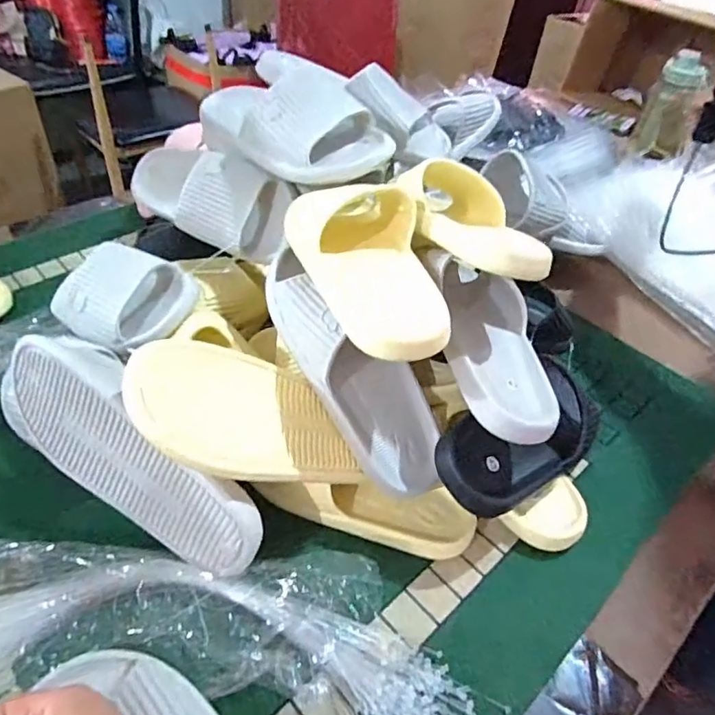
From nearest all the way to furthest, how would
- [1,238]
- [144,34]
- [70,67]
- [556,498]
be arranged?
[556,498]
[1,238]
[70,67]
[144,34]

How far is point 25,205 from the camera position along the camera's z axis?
185.1 centimetres

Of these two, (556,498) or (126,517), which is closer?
(126,517)

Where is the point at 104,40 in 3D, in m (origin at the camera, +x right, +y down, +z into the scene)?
(-1.017, -1.271, 2.141)

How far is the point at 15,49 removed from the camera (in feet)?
6.717

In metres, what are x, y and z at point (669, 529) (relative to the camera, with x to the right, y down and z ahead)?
(0.308, 0.170, 0.532)

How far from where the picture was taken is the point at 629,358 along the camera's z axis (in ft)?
2.301

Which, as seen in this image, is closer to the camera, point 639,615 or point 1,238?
point 639,615

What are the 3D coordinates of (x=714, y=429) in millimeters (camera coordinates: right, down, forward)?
(417, 84, 629)

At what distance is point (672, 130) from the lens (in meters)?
1.094

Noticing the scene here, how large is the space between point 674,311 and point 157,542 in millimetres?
752

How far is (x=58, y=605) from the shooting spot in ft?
1.369

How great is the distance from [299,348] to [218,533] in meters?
0.167

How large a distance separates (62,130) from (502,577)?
2.261 meters

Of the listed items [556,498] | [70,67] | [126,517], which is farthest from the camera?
[70,67]

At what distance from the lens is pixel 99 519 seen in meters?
0.473

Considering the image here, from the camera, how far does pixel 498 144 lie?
1.093m

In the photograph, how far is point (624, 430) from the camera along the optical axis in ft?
1.986

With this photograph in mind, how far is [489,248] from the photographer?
448 mm

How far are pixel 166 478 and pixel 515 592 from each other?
1.037 ft

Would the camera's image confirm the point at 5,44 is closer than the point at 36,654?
No

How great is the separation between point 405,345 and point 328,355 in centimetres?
7.4

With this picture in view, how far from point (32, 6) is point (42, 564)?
2371 millimetres
